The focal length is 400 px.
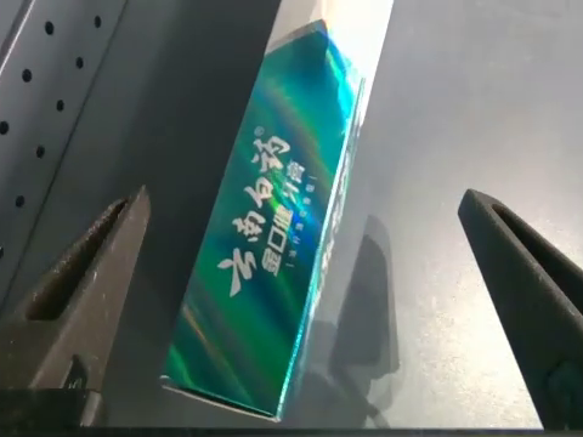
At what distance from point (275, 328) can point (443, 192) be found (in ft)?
0.33

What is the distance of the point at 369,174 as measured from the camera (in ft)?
0.58

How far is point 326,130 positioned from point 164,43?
0.12 metres

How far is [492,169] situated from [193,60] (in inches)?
5.89

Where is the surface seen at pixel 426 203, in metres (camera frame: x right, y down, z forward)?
(0.058, -0.006, 0.173)

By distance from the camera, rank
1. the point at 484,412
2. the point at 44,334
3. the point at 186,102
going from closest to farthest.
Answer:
1. the point at 44,334
2. the point at 484,412
3. the point at 186,102

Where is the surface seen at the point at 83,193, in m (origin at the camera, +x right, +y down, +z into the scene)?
(-0.099, -0.012, 0.183)

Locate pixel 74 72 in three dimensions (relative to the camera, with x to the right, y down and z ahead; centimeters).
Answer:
(-10.4, -7.0, 18.6)

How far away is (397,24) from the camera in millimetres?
197

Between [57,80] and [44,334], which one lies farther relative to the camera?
[57,80]

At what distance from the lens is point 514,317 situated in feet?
0.33

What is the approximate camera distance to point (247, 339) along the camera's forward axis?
11.5cm

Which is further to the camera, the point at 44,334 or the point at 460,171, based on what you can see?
the point at 460,171

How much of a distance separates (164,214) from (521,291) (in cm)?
14.1

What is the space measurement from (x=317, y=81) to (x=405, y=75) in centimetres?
7.3

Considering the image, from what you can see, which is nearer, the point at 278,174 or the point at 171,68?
the point at 278,174

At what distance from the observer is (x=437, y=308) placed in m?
0.16

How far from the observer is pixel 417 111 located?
18.5 cm

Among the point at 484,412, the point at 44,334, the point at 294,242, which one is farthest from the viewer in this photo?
the point at 484,412

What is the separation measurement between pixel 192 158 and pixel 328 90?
0.08 meters

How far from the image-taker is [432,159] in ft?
0.58

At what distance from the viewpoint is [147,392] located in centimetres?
15.8

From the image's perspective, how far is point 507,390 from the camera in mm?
153
